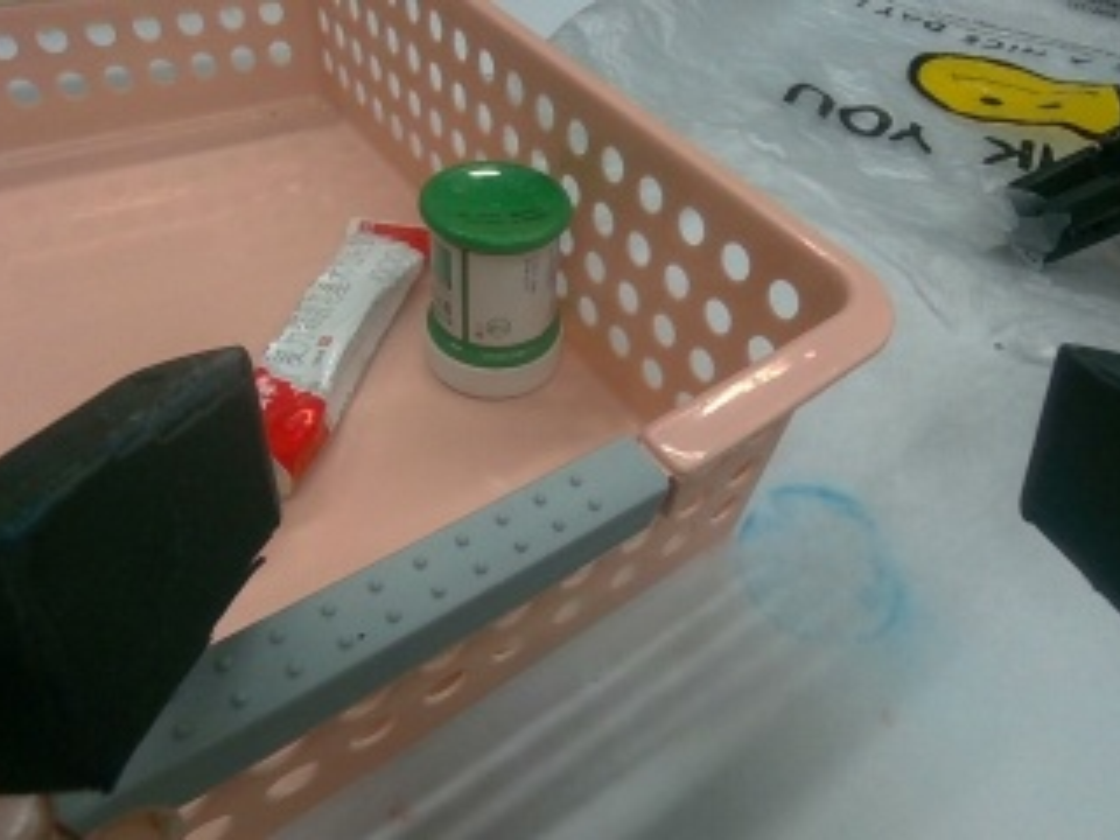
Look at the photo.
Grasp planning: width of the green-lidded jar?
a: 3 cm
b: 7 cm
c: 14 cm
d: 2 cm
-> a
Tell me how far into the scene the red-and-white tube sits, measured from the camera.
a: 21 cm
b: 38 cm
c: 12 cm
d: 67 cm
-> a
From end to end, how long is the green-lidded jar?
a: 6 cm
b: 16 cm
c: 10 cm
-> a
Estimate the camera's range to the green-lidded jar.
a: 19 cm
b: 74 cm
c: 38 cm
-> a
